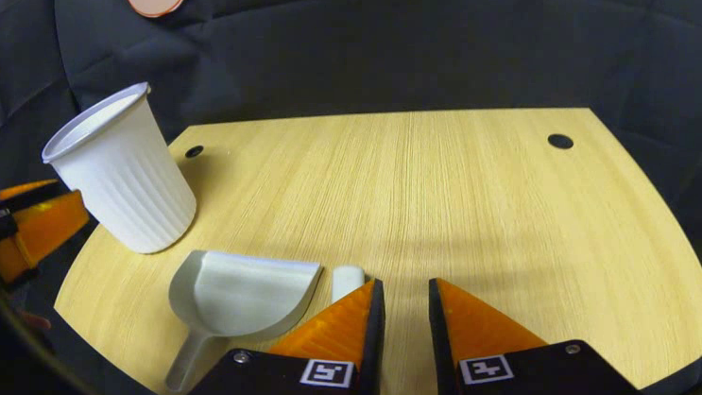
Tell me the distance between the camera and the counter at (449, 217). Give it in mm. Roughly is fine. Return JSON. -> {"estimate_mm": 381}
Work out which of the point at (158, 63) and the point at (439, 1) is closer to the camera. Return JSON. -> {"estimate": "point at (439, 1)"}
distance the counter at (449, 217) and the point at (439, 1)
Give it in mm. Roughly is fine. Return JSON. -> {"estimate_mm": 424}
The point at (456, 176) — depth, in mm? Roughly is fine. Return JSON. -> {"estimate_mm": 436}
Please estimate how far the point at (535, 90) lies from the point at (541, 307). Give it in mm. Roughly is fine. Return JSON. -> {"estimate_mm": 505}
Does the point at (502, 33) sit beyond the 830 mm mark from the camera? Return JSON. -> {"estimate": false}
